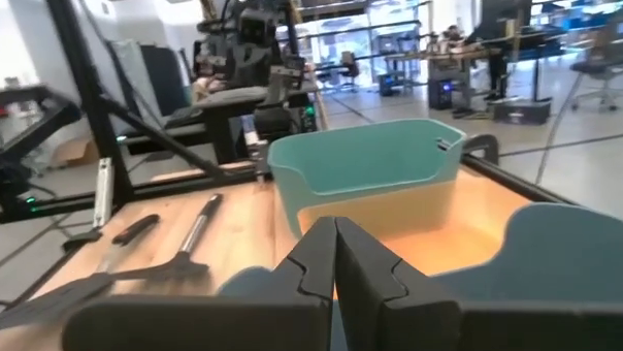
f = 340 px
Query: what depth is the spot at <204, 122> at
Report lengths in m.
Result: 1.21 meters
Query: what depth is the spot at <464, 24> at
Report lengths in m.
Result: 5.02 meters
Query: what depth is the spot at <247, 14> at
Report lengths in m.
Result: 0.53 meters
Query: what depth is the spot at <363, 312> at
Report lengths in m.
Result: 0.07 meters
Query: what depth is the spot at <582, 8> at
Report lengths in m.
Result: 4.27 meters
